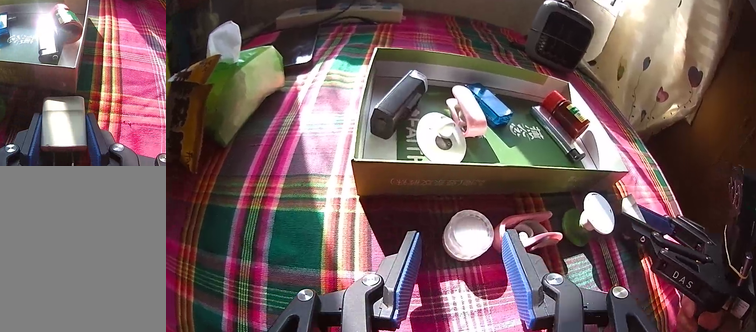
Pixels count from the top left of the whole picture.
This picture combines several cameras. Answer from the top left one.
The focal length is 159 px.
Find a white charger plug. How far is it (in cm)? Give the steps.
Location: (63, 124)
Edges: (41, 124), (85, 122)
Span in pixels = sqrt((85 - 41)^2 + (124 - 122)^2) = 44 px
True span: about 3.1 cm
Distance from the camera = focal length * true span / span in pixels = 159 * 3.1 / 44 = 11.2 cm
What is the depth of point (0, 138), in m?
0.123
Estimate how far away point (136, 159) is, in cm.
6.7
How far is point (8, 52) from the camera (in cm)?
19.0
